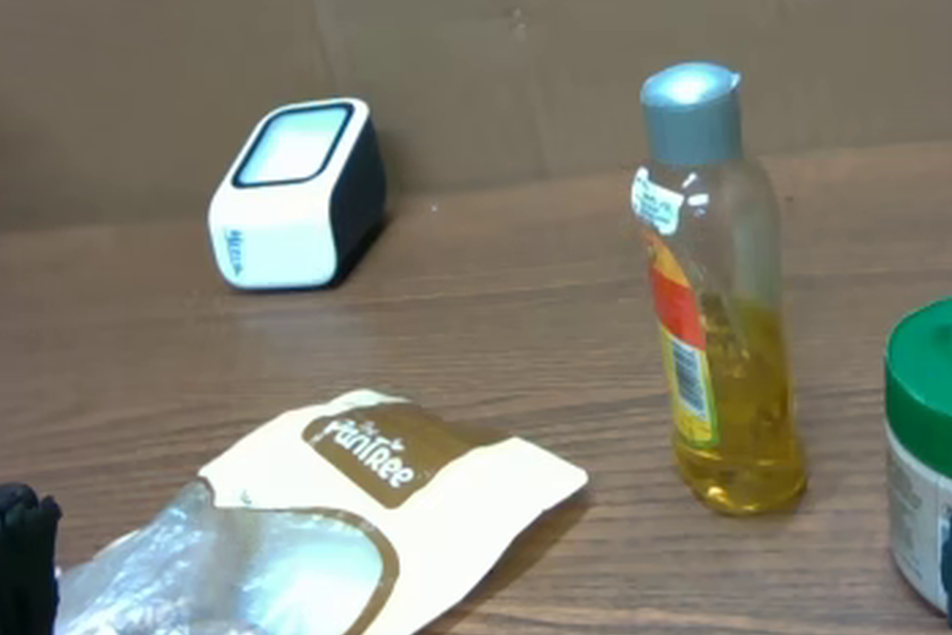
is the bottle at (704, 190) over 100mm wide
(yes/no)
No
